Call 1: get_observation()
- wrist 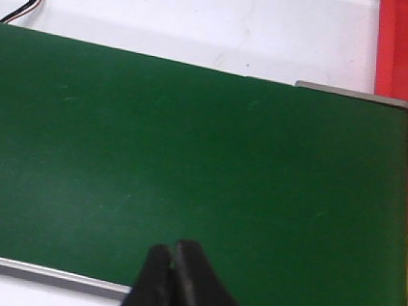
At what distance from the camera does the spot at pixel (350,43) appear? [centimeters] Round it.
42
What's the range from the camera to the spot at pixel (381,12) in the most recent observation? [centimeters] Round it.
40
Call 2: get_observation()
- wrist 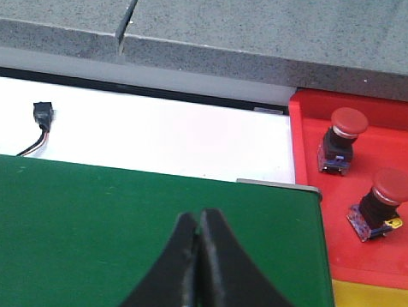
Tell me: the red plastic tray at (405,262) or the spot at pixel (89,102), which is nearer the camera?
red plastic tray at (405,262)
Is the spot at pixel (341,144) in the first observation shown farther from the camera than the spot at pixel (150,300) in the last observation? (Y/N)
Y
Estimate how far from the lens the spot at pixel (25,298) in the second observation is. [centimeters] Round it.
30
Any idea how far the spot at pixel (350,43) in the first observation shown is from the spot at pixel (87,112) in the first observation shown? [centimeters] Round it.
25
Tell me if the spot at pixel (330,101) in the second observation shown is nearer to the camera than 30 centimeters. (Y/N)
N
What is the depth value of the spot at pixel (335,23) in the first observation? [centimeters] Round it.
43
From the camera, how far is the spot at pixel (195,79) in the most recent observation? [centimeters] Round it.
53
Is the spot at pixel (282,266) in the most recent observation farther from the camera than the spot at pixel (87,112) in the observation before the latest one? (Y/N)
Y
